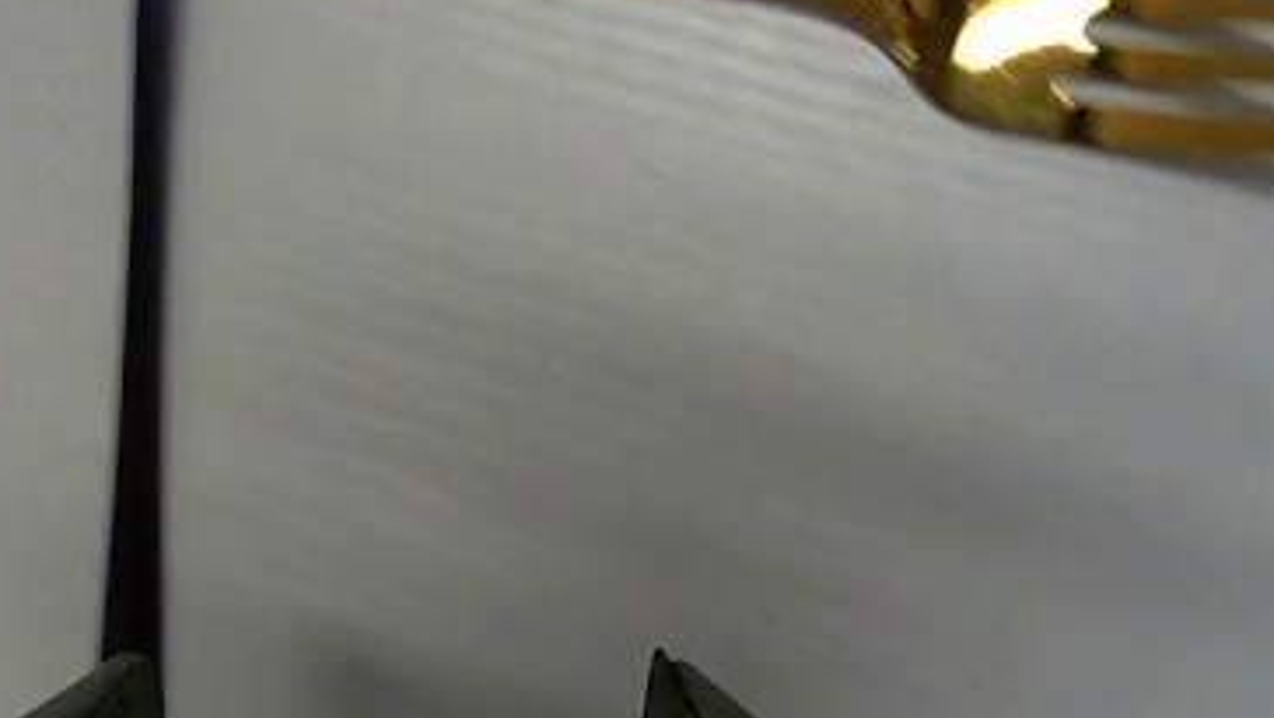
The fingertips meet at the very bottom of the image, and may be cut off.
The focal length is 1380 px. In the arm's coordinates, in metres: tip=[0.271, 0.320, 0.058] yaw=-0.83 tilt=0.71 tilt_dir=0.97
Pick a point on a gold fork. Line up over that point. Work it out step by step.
Gold fork: at (1013, 5)
Going straight down, the gripper lands at: (479, 596)
Gap right in the image ≈ 0.065 m
Gap up in the image ≈ 0.076 m
Image right, in the arm's axes = (cos(yaw), sin(yaw)) = (cos(-0.83), sin(-0.83)) = (0.675, -0.738)
Image up, in the arm's axes = (-sin(yaw), cos(yaw)) = (0.738, 0.675)
Move = gap right × image right + gap up × image up = 0.065 × (0.675, -0.738) + 0.076 × (0.738, 0.675) = (0.100, 0.003) m
New position = tip + move = (0.271, 0.320) + (0.100, 0.003) = (0.371, 0.323) m
Length of the move = √(0.100² + 0.003²) = 0.100 m
Lined up before the move (within 0.02 m)? 0.100 ≥ 0.02, so no
